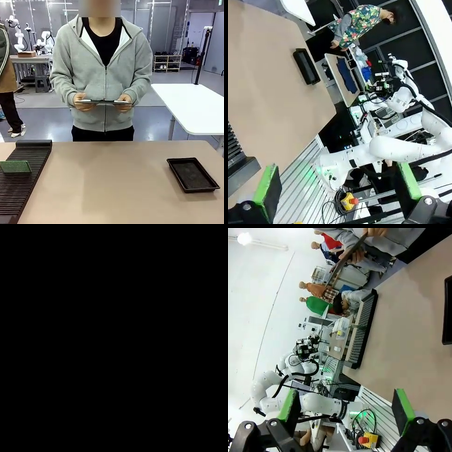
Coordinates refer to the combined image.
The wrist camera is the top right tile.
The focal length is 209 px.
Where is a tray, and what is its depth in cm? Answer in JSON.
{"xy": [306, 66], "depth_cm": 99.9}
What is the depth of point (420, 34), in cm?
448.0
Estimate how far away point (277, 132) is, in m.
0.594
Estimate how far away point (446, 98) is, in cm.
467.0
